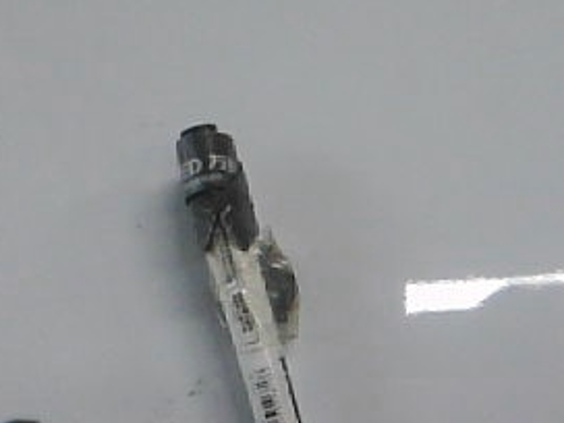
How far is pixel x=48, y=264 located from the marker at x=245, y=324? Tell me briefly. Straight-line distance, pixel x=48, y=264 to the marker at x=245, y=324: 0.081m.
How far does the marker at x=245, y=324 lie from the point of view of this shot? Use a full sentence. The distance between the camera and the marker at x=245, y=324 comes out to 0.334m.
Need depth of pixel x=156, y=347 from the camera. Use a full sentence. Pixel x=156, y=347 has a depth from the camera of 0.361m.
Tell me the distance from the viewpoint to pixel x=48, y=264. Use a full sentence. Looking through the camera, pixel x=48, y=264 is about 0.368m away.
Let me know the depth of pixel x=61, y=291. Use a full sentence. Relative to the camera, pixel x=61, y=291 sits at a depth of 0.366m.
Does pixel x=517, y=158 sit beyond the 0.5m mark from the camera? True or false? False.
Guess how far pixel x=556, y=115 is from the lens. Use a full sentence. The depth of pixel x=556, y=115 is 0.362m.
